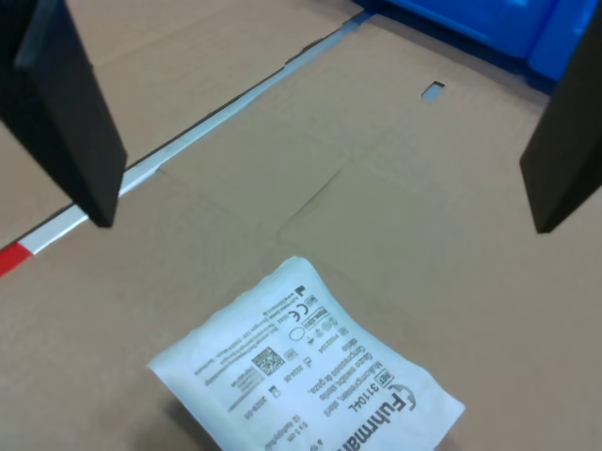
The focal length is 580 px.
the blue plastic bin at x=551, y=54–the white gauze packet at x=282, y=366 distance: 12.4 inches.
